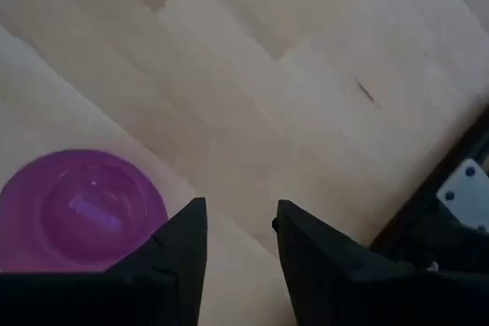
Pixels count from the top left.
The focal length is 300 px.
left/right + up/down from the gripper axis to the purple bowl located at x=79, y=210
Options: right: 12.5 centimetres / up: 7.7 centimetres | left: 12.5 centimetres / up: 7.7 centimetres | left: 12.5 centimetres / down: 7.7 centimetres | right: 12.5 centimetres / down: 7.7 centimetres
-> left: 12.5 centimetres / down: 7.7 centimetres
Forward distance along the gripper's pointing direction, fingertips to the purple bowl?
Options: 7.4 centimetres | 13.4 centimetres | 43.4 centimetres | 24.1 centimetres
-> 13.4 centimetres
